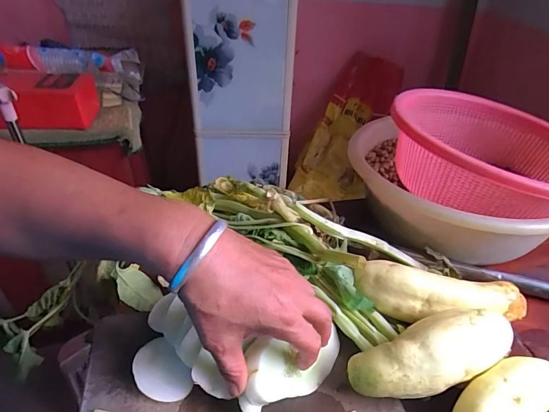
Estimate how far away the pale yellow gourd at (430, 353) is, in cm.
33.9
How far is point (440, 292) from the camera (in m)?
0.393
